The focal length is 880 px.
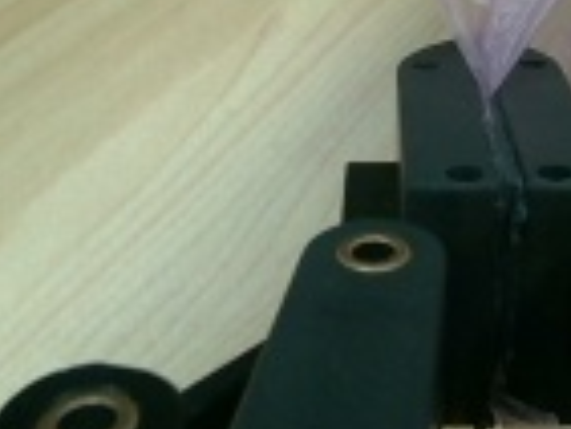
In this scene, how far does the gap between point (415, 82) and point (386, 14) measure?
19.5cm

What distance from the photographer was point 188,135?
0.896 ft

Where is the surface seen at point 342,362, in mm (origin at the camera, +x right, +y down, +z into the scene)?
(4, 10, 65)

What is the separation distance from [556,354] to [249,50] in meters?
0.218

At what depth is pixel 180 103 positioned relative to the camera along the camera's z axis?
0.279m

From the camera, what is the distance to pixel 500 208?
0.083m

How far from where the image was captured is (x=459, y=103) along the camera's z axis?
0.098 meters

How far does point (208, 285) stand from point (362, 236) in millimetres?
173

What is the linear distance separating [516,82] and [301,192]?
0.516ft

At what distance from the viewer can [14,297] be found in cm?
24.9

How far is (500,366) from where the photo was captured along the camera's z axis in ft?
0.291

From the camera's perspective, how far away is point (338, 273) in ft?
0.242

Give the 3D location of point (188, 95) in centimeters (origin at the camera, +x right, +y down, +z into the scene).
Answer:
(-3.0, -3.8, 28.1)

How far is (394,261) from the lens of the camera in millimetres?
75

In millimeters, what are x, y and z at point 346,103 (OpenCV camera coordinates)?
(20, -35, 276)

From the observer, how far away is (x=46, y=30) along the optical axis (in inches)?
11.66
